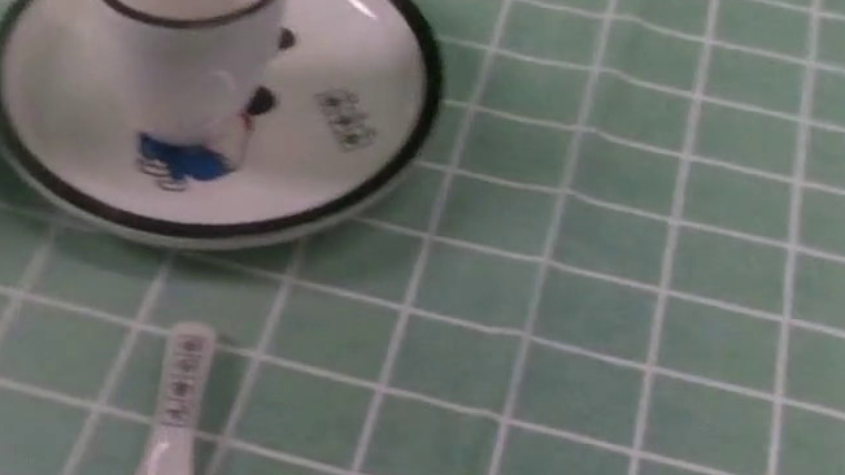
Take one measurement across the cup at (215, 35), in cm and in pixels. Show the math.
Physical span ≈ 6.7 cm
Edge pixels: (99, 35), (279, 35)
Span in pixels = 279 - 99 = 180 px
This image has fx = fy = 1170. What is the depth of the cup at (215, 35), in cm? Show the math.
Distance = focal length · physical span / span in pixels = 1170 · 6.7 / 180 = 43.5 cm
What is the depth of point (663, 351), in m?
0.45
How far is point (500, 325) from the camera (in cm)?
45.2
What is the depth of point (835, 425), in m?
0.43
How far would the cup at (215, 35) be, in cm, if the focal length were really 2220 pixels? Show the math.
Distance = focal length · physical span / span in pixels = 2220 · 6.7 / 180 = 82.6 cm
